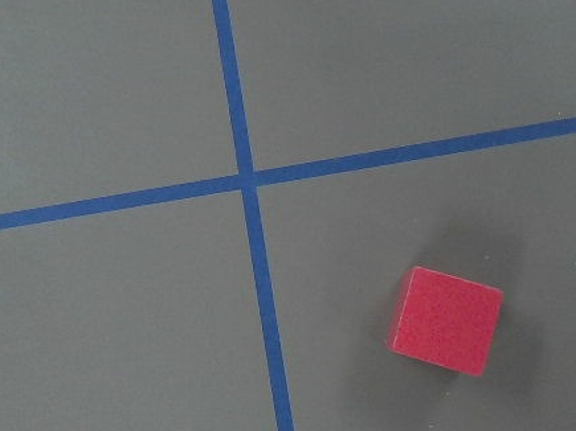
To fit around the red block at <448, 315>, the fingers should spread 0.053 meters.
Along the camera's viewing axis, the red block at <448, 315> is 0.339 meters out.
